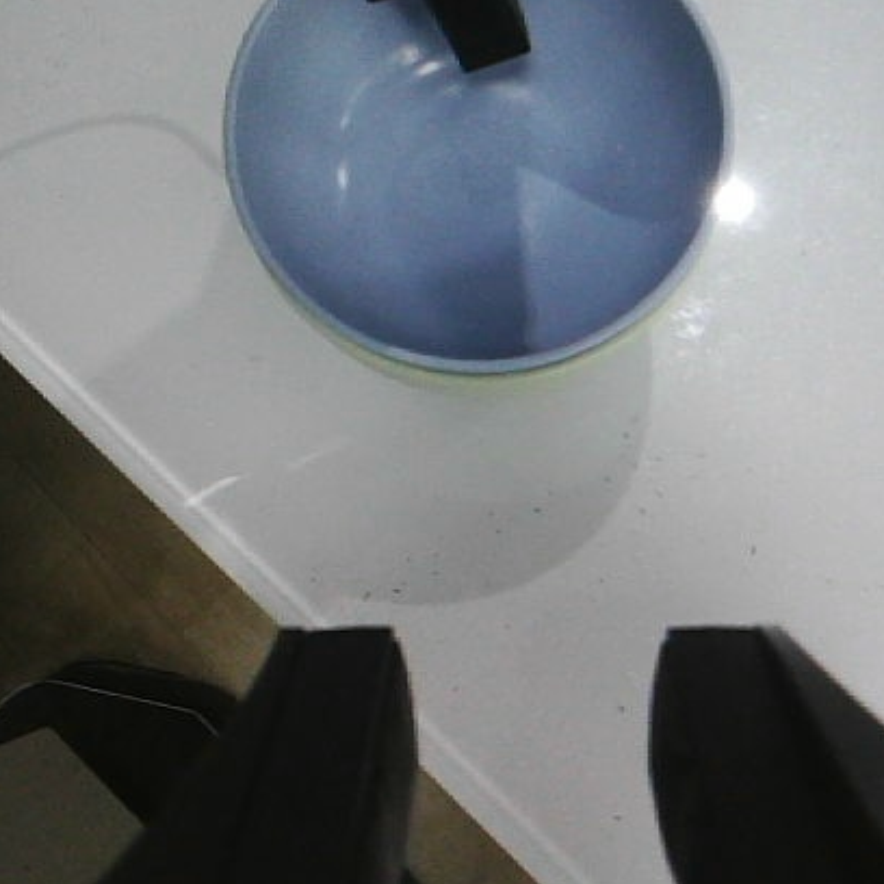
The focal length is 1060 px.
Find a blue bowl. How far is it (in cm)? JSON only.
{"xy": [486, 219], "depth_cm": 33.9}
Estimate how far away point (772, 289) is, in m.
0.351
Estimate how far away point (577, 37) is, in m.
0.324
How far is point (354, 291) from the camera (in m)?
0.316
